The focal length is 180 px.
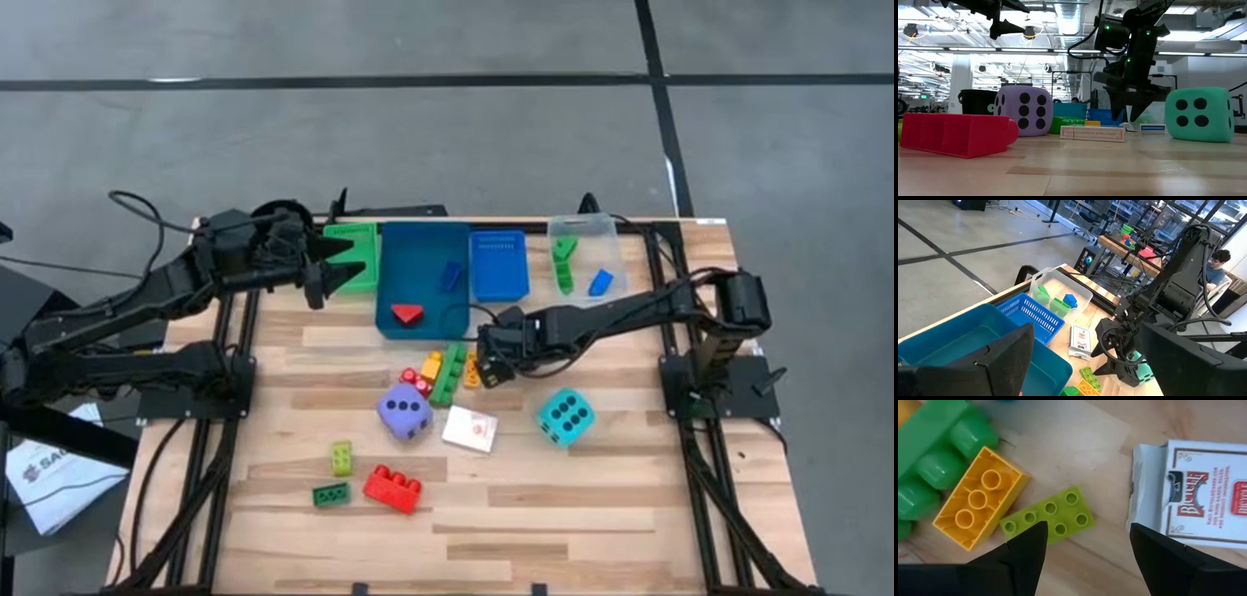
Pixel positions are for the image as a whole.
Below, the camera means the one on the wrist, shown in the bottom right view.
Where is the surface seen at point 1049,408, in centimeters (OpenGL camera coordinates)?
(-1.8, 6.8, -13.4)

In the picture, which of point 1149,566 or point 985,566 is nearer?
point 985,566

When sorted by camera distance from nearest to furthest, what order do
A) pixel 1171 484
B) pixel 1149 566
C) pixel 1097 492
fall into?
pixel 1149 566 < pixel 1171 484 < pixel 1097 492

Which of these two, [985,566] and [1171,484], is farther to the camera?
[1171,484]

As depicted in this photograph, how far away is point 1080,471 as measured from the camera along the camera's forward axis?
0.441 feet

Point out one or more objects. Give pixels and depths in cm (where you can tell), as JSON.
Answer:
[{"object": "small lime-green flat brick", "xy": [1050, 518]}, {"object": "green brick", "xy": [935, 454], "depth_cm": 11.4}, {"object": "yellow brick", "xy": [980, 496], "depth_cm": 12.0}, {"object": "card box", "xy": [1203, 498], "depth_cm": 11.2}]

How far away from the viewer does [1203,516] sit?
0.113 metres

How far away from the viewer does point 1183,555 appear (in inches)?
2.53

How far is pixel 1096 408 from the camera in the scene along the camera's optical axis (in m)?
0.132

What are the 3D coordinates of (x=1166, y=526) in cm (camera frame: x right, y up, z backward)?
(6.1, -1.8, -11.4)

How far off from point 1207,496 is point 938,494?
0.188 m

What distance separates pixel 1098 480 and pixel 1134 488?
1.05 inches

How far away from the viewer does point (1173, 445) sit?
0.111 m

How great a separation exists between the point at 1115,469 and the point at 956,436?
0.361 ft

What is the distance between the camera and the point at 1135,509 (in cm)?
12.6

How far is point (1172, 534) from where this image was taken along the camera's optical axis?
0.378 ft

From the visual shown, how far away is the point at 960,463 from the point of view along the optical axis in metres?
0.122

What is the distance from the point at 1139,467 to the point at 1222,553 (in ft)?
0.298
